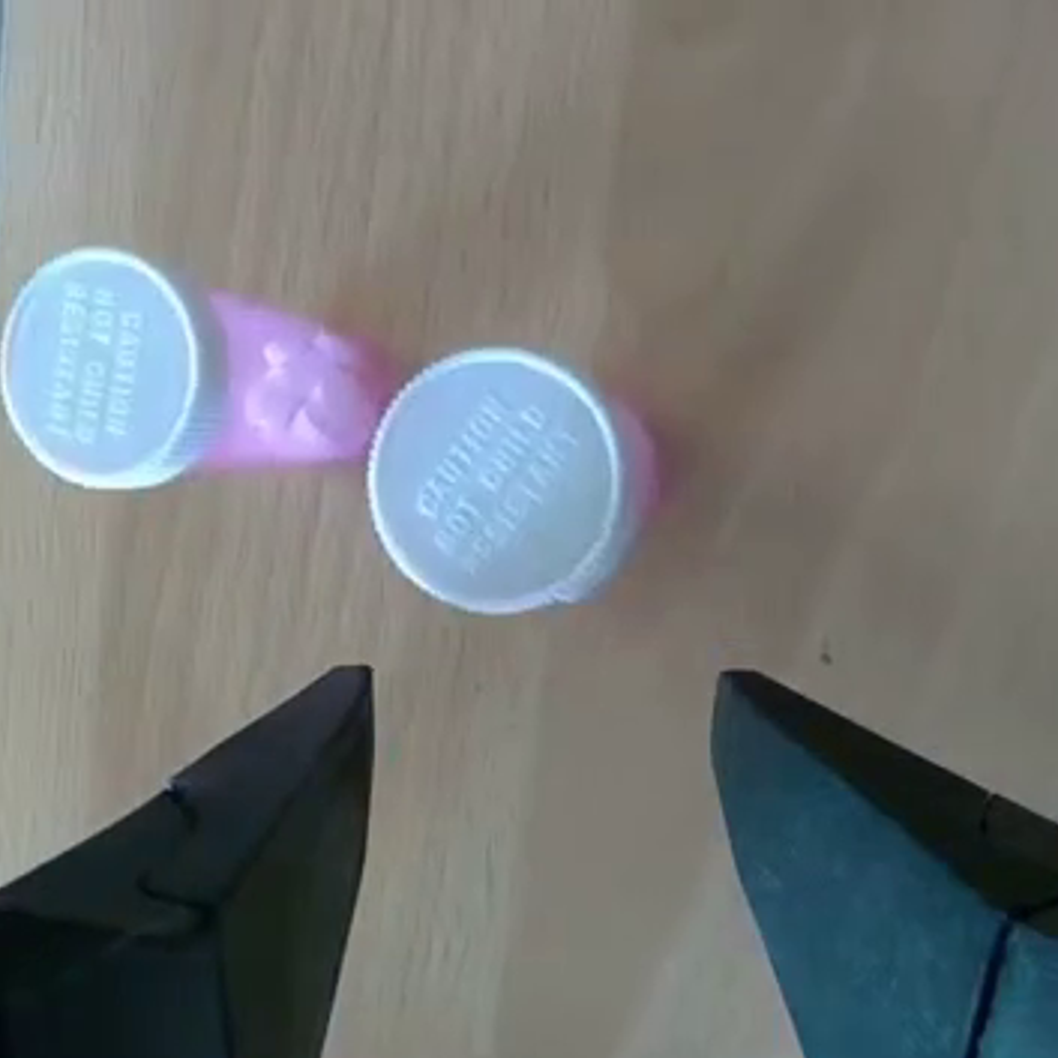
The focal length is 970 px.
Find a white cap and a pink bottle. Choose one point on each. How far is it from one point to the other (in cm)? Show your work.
White cap: pixel (112, 340), depth ~ 10.5 cm
Pink bottle: pixel (172, 379), depth ~ 10.4 cm
Offset in the image plane ~ 0.8 cm
Depth offset = 10.5 - 10.4 = 0.1 cm
Distance = sqrt(offset in the image plane**2 + depth offset**2) = sqrt(0.8**2 + 0.1**2) = 0.8 cm
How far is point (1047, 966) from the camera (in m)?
0.056
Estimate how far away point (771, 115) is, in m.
0.142
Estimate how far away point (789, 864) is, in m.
0.088
